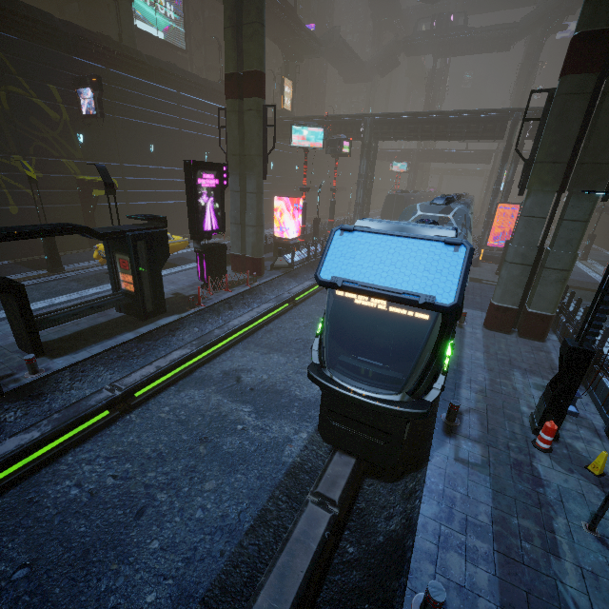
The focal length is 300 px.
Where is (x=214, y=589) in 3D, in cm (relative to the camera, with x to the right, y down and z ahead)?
(-155, 491, 525)

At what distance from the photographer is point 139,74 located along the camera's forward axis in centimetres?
2353

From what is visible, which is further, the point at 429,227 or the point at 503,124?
the point at 503,124

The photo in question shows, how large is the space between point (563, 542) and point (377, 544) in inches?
124

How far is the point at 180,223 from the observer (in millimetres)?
29281

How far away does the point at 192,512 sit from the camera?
6422mm

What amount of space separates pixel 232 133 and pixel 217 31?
37.3m

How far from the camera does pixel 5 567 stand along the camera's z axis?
5.36m

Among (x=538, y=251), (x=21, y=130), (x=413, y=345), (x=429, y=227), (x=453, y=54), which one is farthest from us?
(x=453, y=54)

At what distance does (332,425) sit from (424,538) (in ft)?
8.42

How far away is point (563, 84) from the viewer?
988 centimetres

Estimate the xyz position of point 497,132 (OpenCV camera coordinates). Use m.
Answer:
(17.16, -15.29, 27.11)

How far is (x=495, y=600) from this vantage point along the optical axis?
14.6ft

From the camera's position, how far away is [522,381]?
9.72 m

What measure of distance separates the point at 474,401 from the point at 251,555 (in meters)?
6.81

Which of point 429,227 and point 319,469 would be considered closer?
point 429,227

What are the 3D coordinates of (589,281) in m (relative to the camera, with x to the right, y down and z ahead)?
(20.56, -1.68, 21.97)

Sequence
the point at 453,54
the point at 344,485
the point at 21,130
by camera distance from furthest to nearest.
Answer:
the point at 453,54 → the point at 21,130 → the point at 344,485

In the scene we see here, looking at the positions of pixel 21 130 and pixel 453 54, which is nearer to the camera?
pixel 21 130

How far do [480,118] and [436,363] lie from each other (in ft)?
101

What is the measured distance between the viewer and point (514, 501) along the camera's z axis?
19.3 feet

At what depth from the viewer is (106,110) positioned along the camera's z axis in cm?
2141

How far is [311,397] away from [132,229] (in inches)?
346
